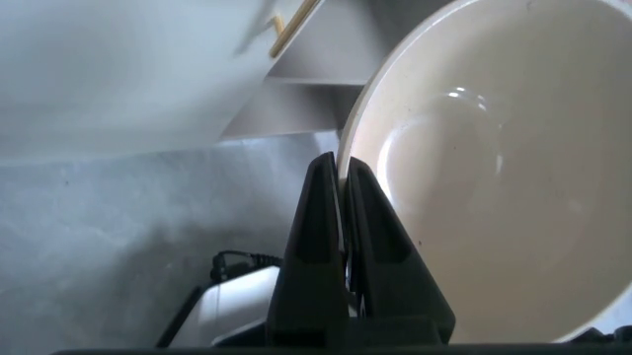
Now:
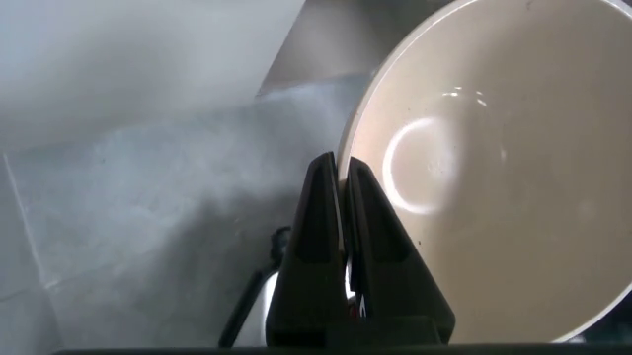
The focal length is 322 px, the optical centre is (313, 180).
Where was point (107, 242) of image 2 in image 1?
[58, 256]
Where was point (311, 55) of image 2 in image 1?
[263, 117]
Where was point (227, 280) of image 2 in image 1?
[166, 301]
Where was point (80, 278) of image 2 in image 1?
[24, 289]
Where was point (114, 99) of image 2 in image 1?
[98, 136]
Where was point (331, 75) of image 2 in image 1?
[277, 134]
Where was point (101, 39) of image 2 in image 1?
[108, 100]
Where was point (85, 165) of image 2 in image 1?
[50, 185]
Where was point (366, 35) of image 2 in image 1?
[309, 106]
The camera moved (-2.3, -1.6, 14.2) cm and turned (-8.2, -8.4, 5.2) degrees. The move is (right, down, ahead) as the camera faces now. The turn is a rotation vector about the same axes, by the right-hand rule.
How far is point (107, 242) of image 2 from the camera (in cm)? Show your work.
In image 1: (58, 256)
Lens distortion: small
Without the rotation = (58, 256) rotated by (8.2, 8.4, -5.2) degrees = (137, 222)
Shift in x = 137 - 107 = 30 px
Pixels from centre = 137 - 313 = -176 px
Depth = (focal length · move right - pixels from centre · move ahead) / shift = (322 · (-2.3) - (-176) · 14.2) / 30 = (-740.6 - (-2499.2)) / 30 = 1758.6 / 30 = 58.6 cm
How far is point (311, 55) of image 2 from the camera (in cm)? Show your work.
In image 1: (263, 117)
Lens distortion: small
Without the rotation = (263, 117) rotated by (8.2, 8.4, -5.2) degrees = (302, 71)
Shift in y = 71 - 55 = 16 px
Pixels from centre = 71 - 180 = -109 px
Depth = (focal length · move down - pixels from centre · move ahead) / shift = (322 · (-1.6) - (-109) · 14.2) / 16 = (-515.2 - (-1547.8)) / 16 = 1032.6 / 16 = 64.5 cm
